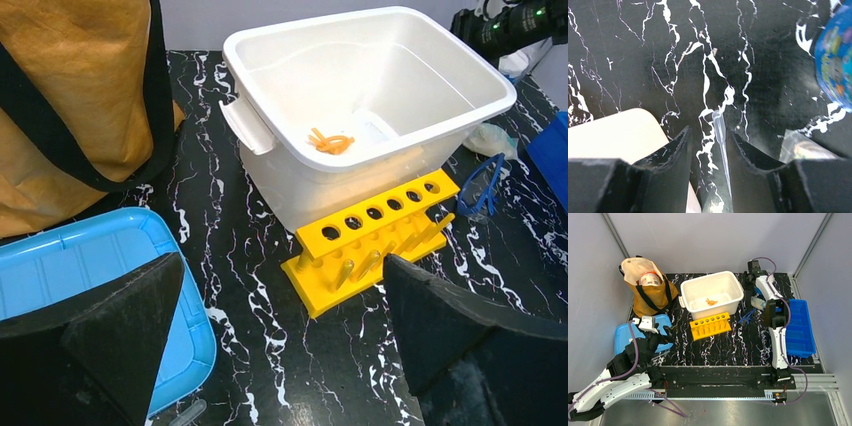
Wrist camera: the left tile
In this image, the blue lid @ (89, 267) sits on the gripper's left.
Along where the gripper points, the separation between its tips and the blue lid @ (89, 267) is 13.1 cm.
